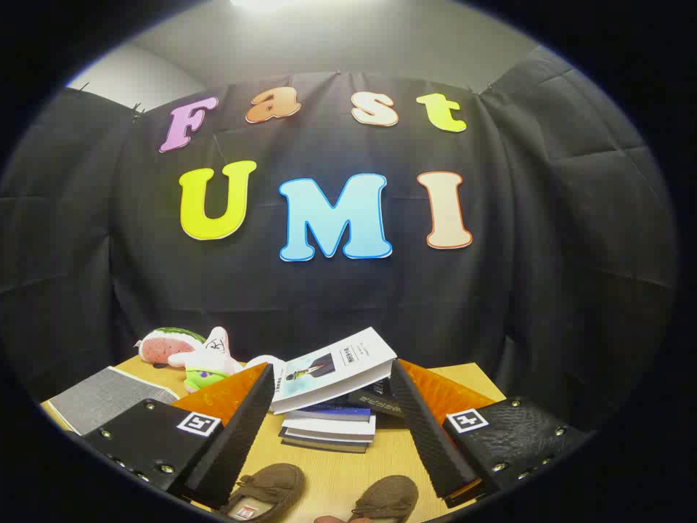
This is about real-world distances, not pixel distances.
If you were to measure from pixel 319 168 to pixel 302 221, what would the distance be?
0.725ft

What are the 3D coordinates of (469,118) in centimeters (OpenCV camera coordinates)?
(54.4, -73.2, 76.5)

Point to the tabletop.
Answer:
(336, 472)

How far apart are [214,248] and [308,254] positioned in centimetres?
33.3

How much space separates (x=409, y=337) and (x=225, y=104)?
1344 millimetres

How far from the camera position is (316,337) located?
73.0cm

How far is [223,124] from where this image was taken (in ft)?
2.424

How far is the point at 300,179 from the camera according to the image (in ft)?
2.435

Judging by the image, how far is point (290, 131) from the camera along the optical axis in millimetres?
748

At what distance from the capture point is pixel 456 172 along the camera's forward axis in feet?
2.490

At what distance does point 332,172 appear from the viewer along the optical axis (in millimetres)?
748

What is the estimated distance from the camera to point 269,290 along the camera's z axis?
72.9 centimetres

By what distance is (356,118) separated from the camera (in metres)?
0.759

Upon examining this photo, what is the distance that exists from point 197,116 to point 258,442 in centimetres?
136.5

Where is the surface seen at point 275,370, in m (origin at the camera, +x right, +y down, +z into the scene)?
(-0.149, 0.257, 0.428)
